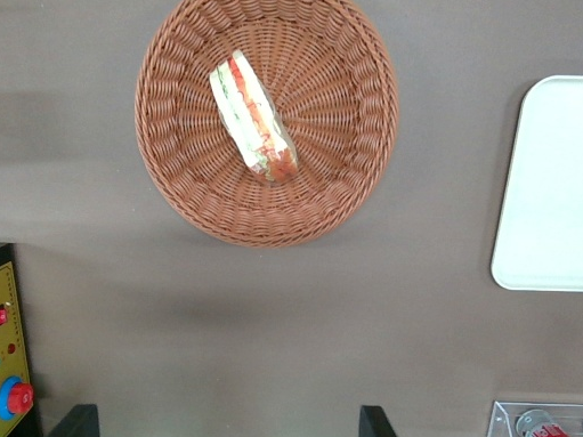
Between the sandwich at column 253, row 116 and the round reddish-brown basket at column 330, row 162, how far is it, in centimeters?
14

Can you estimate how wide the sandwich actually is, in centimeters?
5

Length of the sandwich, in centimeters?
15

